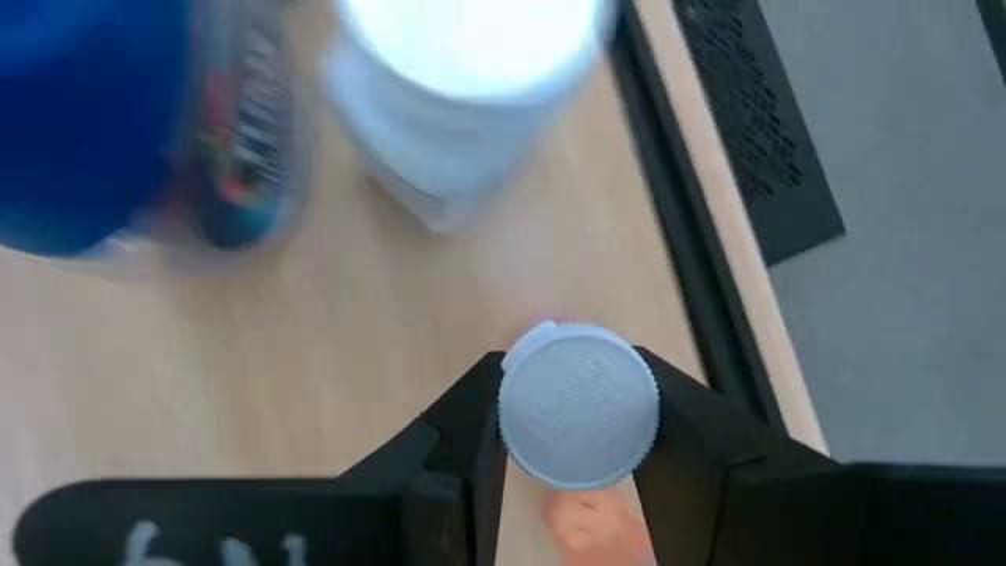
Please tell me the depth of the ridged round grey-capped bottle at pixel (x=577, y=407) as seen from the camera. ~0.083 meters.
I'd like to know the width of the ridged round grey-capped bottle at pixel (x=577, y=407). ~0.026 meters.
